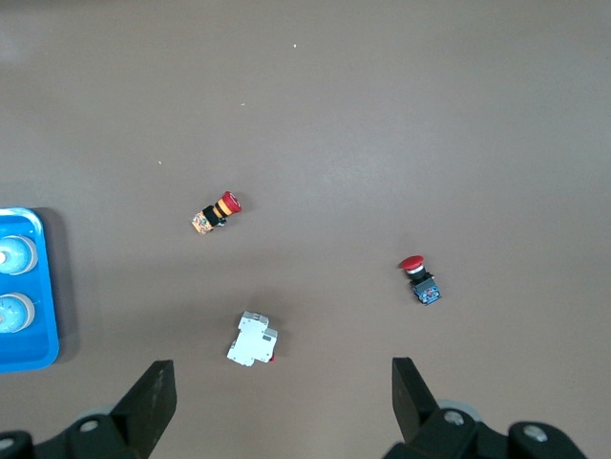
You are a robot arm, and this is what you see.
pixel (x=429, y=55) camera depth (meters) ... 0.609
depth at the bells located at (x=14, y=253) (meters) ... 0.580
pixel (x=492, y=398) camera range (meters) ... 0.657
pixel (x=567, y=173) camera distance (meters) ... 0.630
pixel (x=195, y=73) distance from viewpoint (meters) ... 0.600
